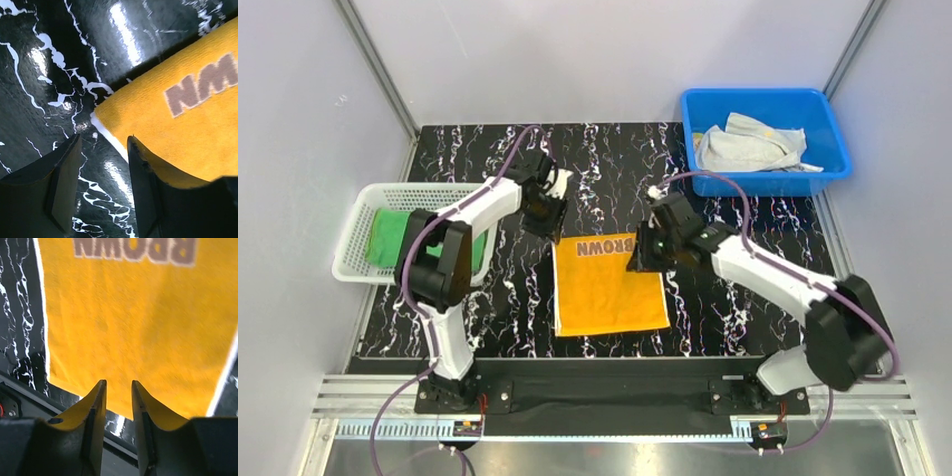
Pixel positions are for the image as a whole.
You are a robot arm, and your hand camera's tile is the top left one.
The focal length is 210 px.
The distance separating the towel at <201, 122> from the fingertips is 10 centimeters.
